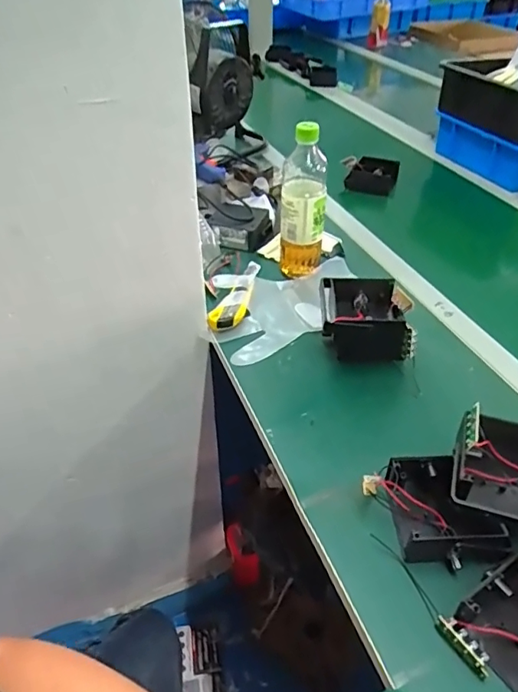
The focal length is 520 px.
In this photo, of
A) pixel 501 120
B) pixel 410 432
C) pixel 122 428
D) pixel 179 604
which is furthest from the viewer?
pixel 179 604

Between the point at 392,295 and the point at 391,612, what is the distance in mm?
377

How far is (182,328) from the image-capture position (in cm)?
70.2

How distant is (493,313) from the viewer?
1.18 metres

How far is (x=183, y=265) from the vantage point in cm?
66.7

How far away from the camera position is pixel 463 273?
115.8 centimetres

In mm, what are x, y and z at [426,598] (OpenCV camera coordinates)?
(141, 213, 439)

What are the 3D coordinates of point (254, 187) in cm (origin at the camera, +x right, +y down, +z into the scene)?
(-1.0, -30.5, 100.3)

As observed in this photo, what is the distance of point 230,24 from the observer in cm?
99.5

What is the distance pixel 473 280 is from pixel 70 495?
0.92 metres

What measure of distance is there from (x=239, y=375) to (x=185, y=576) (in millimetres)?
624

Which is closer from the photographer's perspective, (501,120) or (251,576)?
(501,120)

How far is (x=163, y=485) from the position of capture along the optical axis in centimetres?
85.1

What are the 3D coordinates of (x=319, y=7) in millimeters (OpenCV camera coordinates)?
(237, -1330, 2048)

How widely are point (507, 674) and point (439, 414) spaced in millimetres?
256

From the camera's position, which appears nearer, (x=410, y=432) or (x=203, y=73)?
(x=410, y=432)

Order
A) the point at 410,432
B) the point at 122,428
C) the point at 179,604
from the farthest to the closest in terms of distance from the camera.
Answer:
the point at 179,604 > the point at 122,428 > the point at 410,432

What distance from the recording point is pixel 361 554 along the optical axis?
18.32 inches

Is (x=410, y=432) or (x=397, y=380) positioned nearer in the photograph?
(x=410, y=432)

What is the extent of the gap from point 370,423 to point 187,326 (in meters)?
0.28

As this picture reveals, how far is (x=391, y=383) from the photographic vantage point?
628 mm

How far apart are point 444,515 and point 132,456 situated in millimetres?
476

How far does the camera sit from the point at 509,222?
1.02 metres
